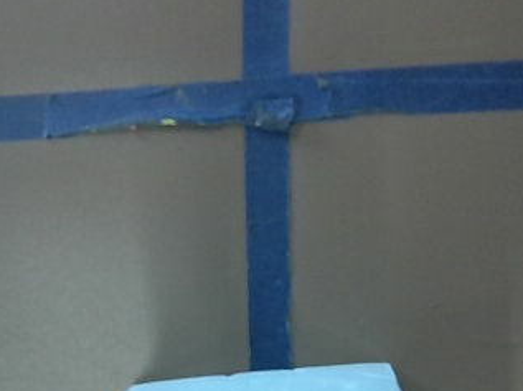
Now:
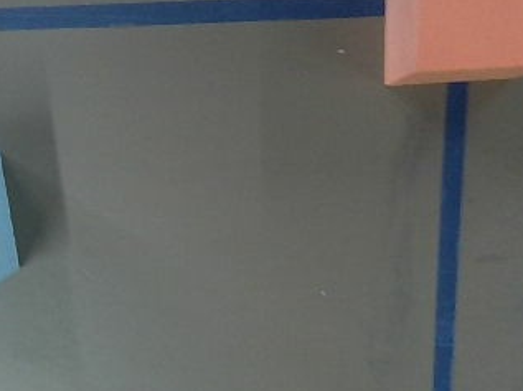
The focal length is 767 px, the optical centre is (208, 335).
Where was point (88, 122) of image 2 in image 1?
out of view
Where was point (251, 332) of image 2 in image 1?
out of view
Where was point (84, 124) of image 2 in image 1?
out of view
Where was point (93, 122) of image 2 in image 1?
out of view
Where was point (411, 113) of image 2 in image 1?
out of view
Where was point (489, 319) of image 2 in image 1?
out of view
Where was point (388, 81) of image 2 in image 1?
out of view
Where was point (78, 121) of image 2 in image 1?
out of view
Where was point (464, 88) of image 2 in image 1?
out of view
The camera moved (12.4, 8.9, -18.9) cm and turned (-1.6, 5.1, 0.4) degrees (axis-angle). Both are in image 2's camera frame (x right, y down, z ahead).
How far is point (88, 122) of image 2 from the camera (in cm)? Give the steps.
In image 1: out of view, so can't triangulate
Estimated depth: about 36.2 cm
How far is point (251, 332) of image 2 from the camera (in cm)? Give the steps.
In image 1: out of view, so can't triangulate
Estimated depth: about 38.3 cm
